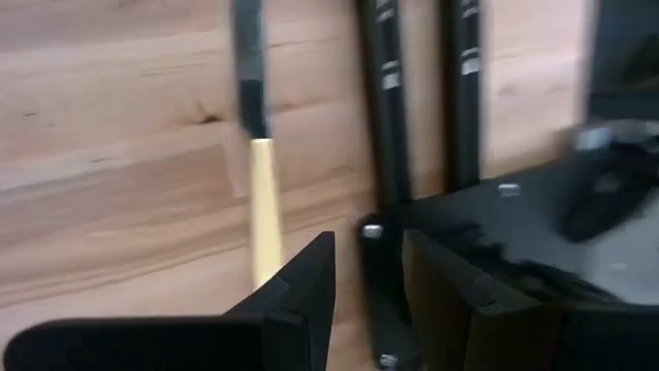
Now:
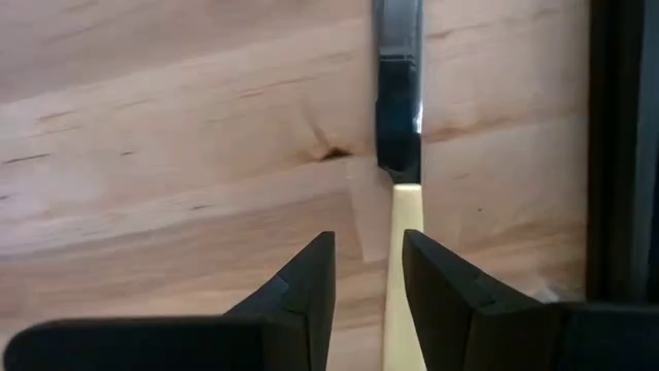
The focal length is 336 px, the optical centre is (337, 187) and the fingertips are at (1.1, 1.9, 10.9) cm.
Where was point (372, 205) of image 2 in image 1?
[237, 155]
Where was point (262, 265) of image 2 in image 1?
[154, 206]
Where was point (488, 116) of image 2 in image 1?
[309, 97]
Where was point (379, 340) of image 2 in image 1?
[247, 258]
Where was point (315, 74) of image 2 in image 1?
[194, 63]
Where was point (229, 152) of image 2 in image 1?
[127, 116]
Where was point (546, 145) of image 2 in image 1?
[344, 116]
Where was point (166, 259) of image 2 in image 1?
[63, 206]
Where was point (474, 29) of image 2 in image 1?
[297, 44]
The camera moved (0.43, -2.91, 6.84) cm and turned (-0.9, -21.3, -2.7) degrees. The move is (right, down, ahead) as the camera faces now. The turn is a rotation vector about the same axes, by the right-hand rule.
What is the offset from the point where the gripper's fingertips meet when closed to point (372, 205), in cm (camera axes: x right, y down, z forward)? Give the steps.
In image 1: (237, 155)
Lens distortion: small
Corrected for the turn = (237, 155) rotated by (0.9, 21.3, 2.7) degrees = (366, 149)
Parallax in y = 149 - 205 = -56 px
Pixels from centre = 149 - 187 = -38 px
Depth = (focal length * move down - pixels from centre * move ahead) / parallax = (336 * (-2.91) - (-38) * 6.84) / (-56) = (-977.76 - (-259.92)) / (-56) = -717.84 / (-56) = 12.8 cm
Right of the camera = (x - centre x) * depth / focal length = (372 - 337) * 12.8 / 336 = 1.3 cm
Down from the camera = (y - centre y) * depth / focal length = (205 - 187) * 12.8 / 336 = 0.7 cm
From the fingertips = (right, down, depth) - fingertips = (1.3, 0.7, 12.8) - (1.1, 1.9, 10.9) = (0.2, -1.2, 1.9) cm
Between the fingers? no
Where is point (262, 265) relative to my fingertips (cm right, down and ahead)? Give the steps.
In image 1: (154, 206)
Lens distortion: small
Corrected for the turn = (154, 206) rotated by (0.9, 21.3, 2.7) degrees = (294, 194)
Parallax in y = 194 - 265 = -71 px
Pixels from centre = 194 - 187 = 7 px
Depth = (focal length * move down - pixels from centre * move ahead) / parallax = (336 * (-2.91) - 7 * 6.84) / (-71) = (-977.76 - 47.88) / (-71) = -1025.64 / (-71) = 14.4 cm
Right of the camera = (x - centre x) * depth / focal length = (262 - 337) * 14.4 / 336 = -3.2 cm
Down from the camera = (y - centre y) * depth / focal length = (265 - 187) * 14.4 / 336 = 3.3 cm
From the fingertips = (right, down, depth) - fingertips = (-3.2, 3.3, 14.4) - (1.1, 1.9, 10.9) = (-4.3, 1.4, 3.5) cm
Between the fingers? no
